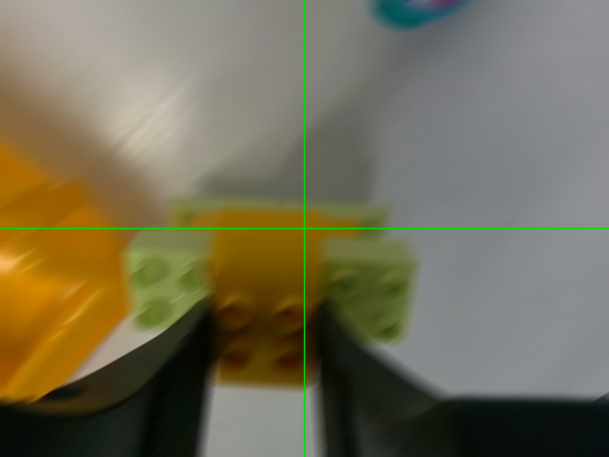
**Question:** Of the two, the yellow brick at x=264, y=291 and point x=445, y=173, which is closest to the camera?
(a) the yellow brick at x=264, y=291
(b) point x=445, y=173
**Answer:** a

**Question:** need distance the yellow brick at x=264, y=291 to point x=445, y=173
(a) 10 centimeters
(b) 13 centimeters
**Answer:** b

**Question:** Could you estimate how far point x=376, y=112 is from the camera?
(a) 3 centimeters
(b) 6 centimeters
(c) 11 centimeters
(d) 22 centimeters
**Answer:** d

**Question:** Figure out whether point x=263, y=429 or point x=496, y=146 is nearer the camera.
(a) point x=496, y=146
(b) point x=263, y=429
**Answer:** a

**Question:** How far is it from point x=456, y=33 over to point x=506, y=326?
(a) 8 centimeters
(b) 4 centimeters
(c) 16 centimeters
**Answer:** c

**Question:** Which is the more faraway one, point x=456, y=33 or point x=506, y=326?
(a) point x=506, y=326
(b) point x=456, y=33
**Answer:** a

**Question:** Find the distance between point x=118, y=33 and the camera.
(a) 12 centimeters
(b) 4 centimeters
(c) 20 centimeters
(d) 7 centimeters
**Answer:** c

